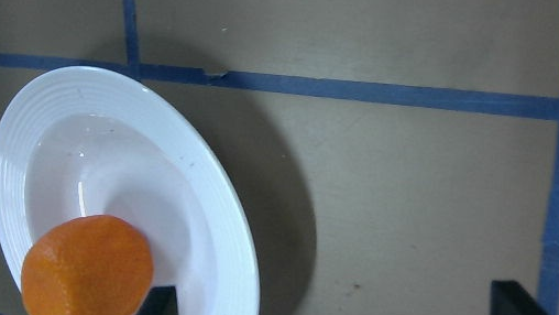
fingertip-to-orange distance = 0.190 m.
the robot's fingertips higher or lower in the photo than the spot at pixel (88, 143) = Lower.
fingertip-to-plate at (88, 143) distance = 0.227 m.
